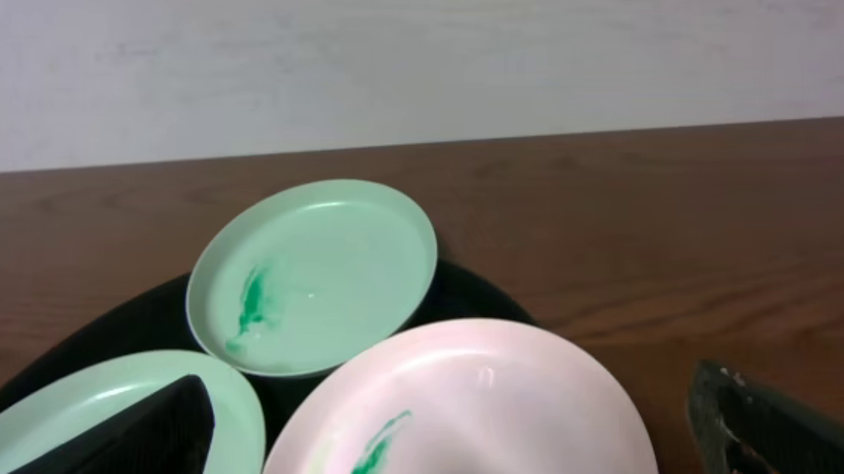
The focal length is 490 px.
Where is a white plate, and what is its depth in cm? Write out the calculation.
Pixel: (474, 412)
Edges: (297, 410), (635, 410)
Apparent size = 635 - 297 = 338 px
Real size ≈ 17.3 cm
Distance from the camera = focal length × real size / apparent size = 490 × 17.3 / 338 = 25.1 cm
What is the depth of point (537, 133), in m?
0.59
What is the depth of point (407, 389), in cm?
27.3
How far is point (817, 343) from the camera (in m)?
0.30
